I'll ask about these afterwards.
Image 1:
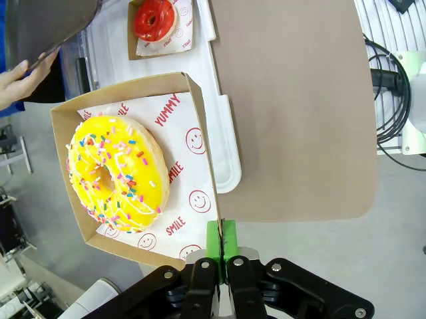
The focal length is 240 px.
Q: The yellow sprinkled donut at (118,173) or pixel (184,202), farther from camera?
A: Pixel (184,202).
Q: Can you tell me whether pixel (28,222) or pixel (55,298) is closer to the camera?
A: Pixel (28,222).
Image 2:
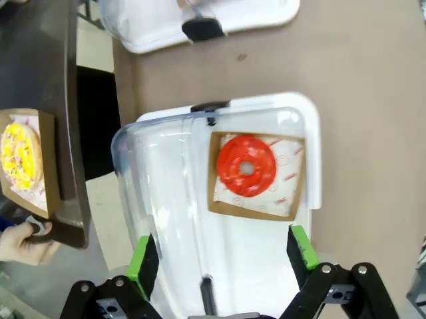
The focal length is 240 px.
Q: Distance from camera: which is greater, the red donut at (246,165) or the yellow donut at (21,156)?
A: The red donut.
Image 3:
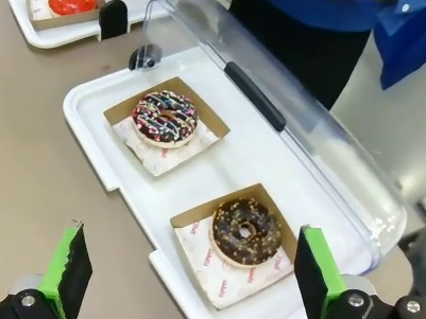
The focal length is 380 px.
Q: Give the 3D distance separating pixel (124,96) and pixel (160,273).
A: 0.280 m.
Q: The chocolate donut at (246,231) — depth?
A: 0.491 m.
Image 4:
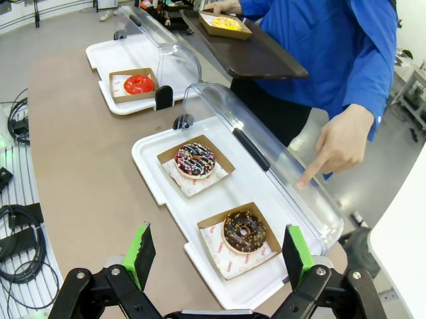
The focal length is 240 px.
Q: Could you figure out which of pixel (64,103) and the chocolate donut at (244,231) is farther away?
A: Pixel (64,103).
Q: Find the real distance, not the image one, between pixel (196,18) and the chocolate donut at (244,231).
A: 0.623 m.
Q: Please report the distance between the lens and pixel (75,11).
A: 2.826 m.
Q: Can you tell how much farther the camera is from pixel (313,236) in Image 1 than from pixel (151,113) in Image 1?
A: 0.886 m.
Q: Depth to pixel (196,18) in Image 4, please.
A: 0.648 m.
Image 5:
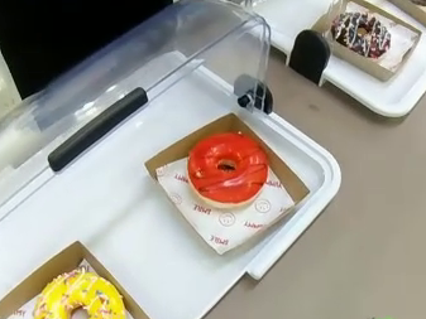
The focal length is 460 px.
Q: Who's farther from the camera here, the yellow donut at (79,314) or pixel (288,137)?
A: Pixel (288,137).
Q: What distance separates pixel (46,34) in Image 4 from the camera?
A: 2.325 m.
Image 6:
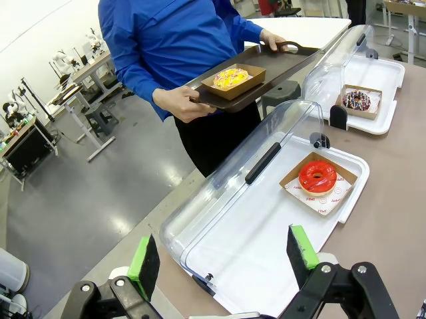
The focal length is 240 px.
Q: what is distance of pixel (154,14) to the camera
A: 0.598 m.
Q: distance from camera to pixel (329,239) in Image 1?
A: 1.017 m.
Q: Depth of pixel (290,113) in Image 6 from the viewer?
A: 0.477 m.
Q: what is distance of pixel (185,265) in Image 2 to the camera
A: 0.455 m.
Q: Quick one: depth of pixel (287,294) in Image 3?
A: 0.478 m.
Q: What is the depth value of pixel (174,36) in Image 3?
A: 0.545 m.
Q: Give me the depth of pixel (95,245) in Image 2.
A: 1.749 m.
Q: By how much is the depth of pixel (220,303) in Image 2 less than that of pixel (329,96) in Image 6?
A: 0.251 m.
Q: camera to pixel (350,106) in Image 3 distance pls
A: 2.070 m.
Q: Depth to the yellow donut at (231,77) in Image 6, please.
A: 0.581 m.
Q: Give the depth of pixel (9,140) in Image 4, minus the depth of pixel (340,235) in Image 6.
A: 0.208 m.
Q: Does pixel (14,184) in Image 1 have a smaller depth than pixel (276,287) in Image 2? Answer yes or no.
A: No.
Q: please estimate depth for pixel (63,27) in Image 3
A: 0.629 m.
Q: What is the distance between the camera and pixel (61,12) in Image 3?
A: 0.632 m.
